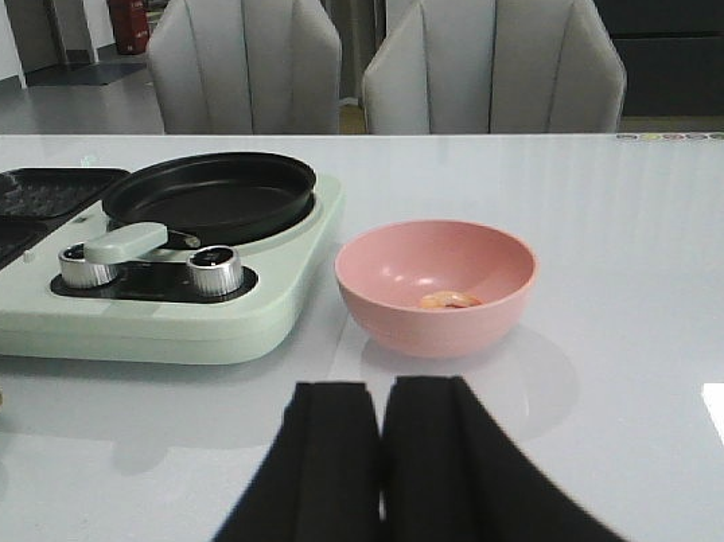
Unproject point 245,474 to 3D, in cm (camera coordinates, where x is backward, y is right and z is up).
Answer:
(-35.5, -6.1, -10.7)

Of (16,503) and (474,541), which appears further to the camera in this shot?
(16,503)

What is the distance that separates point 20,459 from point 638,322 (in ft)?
1.305

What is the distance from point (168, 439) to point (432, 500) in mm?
327

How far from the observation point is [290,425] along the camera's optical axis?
0.100 m

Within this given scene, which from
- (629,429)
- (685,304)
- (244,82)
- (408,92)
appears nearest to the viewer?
(629,429)

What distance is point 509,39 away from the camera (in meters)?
1.268

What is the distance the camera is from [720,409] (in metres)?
0.380

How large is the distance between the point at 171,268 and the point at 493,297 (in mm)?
219

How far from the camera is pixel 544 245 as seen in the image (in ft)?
1.893

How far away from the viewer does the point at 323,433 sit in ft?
0.317

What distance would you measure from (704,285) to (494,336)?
0.673 feet

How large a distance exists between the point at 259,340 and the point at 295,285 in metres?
0.043

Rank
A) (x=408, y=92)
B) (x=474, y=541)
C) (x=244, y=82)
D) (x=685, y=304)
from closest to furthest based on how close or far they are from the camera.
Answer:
(x=474, y=541), (x=685, y=304), (x=408, y=92), (x=244, y=82)

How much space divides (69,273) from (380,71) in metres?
0.937

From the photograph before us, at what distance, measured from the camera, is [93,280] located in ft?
1.369

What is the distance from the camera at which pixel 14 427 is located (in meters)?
0.397

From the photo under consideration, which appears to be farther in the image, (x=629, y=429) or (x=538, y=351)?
(x=538, y=351)

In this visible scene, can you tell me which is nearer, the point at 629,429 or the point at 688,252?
the point at 629,429

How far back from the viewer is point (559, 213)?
0.638m

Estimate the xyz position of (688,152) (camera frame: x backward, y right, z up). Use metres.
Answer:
(-0.770, 0.379, 0.138)

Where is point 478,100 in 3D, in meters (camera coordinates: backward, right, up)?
(-1.307, 0.231, 0.340)

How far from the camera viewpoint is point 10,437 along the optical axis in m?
0.389
